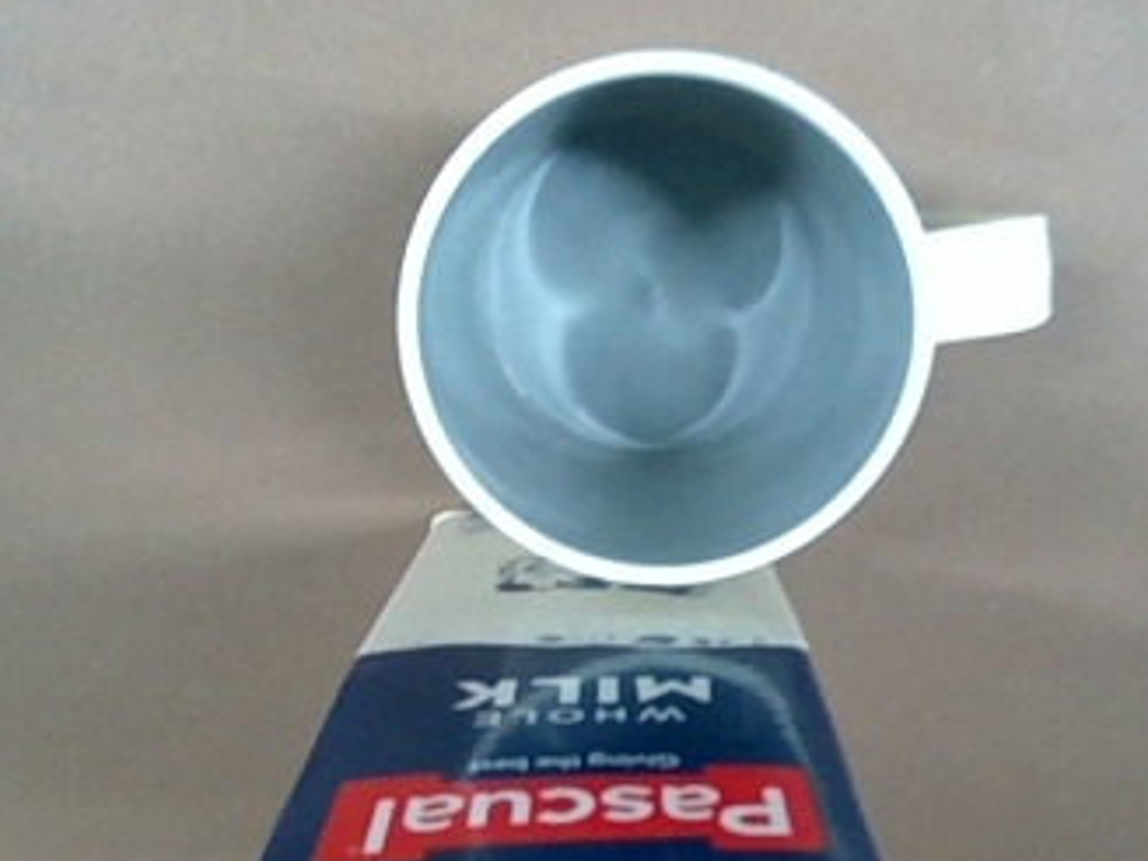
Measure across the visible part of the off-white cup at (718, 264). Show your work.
True size ~ 8.2 cm
Edges: (472, 507), (859, 127)
Apparent size = sqrt((859 - 472)**2 + (507 - 127)**2) = 542 px
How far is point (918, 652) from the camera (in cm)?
32.9
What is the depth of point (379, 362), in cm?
30.4
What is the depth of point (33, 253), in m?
0.295
